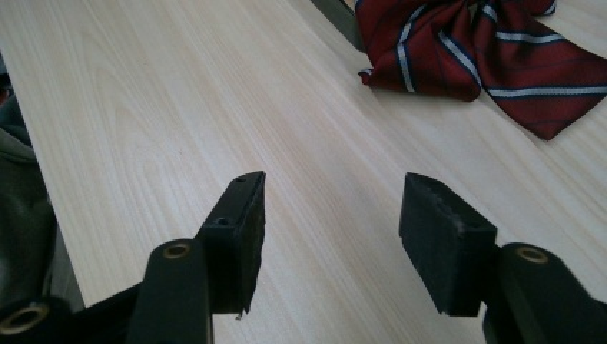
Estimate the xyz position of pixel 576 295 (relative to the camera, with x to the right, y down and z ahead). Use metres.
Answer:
(0.048, 0.022, 0.055)

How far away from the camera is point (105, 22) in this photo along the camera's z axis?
0.825ft

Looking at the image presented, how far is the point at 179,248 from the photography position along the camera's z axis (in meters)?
0.071

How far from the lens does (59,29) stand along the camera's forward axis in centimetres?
25.8

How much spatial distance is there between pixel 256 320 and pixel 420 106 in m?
0.156

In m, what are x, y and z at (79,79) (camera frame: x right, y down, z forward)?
(-0.173, -0.071, 0.239)

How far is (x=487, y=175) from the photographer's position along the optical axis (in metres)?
0.172

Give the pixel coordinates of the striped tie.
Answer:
(465, 43)

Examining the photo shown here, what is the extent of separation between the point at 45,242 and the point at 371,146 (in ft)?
0.951

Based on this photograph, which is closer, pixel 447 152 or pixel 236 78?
pixel 447 152

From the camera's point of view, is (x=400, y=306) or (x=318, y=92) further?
(x=318, y=92)

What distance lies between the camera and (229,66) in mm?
219

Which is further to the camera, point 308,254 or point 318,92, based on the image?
point 318,92

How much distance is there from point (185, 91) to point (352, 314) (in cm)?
18.1

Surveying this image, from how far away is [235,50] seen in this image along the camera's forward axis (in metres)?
0.223

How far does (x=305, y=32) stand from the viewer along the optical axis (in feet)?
0.713

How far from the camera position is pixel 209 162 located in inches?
7.93

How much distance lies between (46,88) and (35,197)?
0.105 meters
